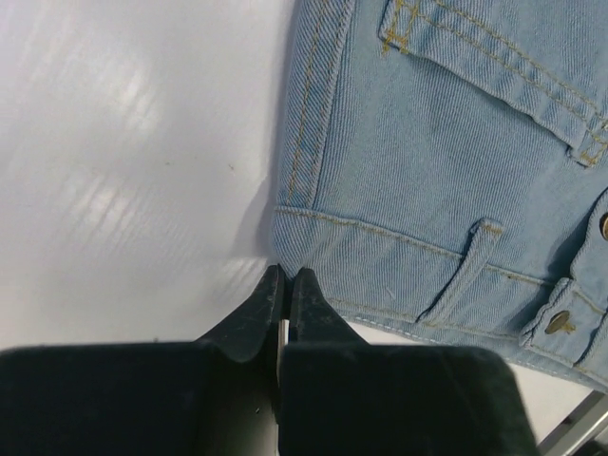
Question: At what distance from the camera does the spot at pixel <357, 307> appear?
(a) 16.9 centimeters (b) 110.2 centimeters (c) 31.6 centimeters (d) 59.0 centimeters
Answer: (a) 16.9 centimeters

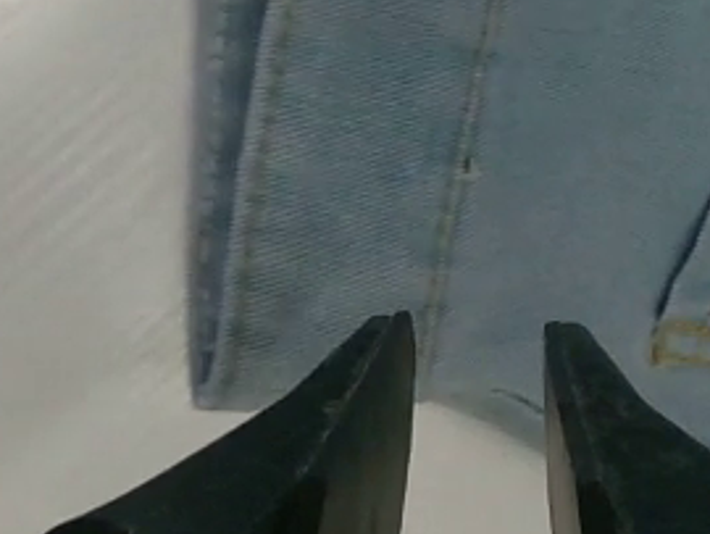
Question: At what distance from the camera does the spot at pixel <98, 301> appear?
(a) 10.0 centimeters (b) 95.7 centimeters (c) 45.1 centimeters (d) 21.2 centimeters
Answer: (d) 21.2 centimeters

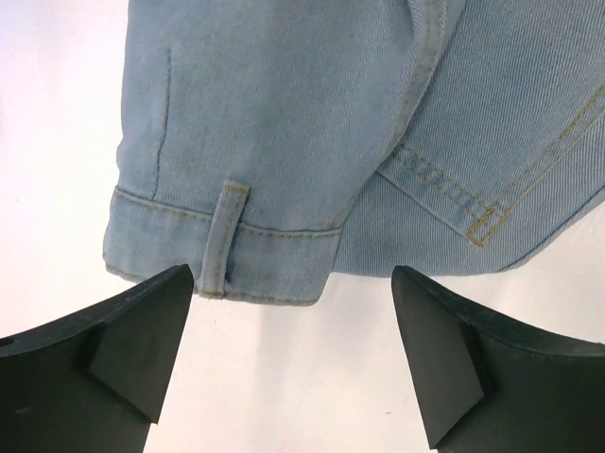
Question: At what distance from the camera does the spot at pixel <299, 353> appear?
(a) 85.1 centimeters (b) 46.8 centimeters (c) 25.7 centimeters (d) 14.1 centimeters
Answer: (c) 25.7 centimeters

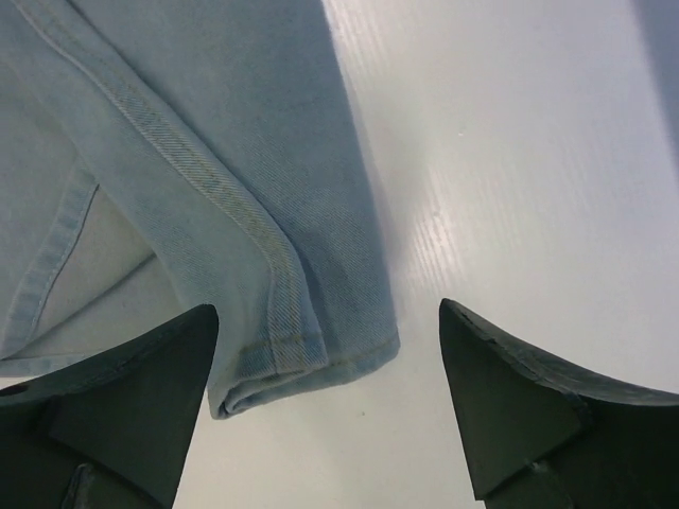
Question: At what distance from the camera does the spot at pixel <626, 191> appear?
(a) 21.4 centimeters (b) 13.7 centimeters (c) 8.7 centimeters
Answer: (a) 21.4 centimeters

